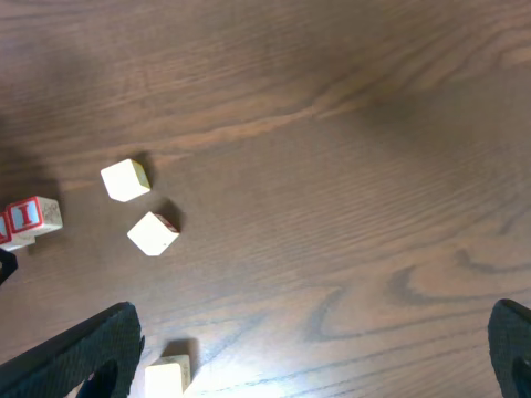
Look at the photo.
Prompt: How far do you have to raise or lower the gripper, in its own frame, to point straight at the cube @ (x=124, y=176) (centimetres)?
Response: It's 5.5 centimetres down.

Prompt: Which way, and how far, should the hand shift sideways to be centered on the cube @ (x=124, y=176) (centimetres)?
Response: Looks like 18.1 centimetres to the left.

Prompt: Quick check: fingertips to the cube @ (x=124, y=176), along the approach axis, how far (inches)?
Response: Estimated 9.9 inches.

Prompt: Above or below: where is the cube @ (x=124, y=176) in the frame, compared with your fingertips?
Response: The cube @ (x=124, y=176) appears above the fingertips in the frame.

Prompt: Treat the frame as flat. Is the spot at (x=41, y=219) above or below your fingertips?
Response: The spot at (x=41, y=219) appears above the fingertips in the frame.

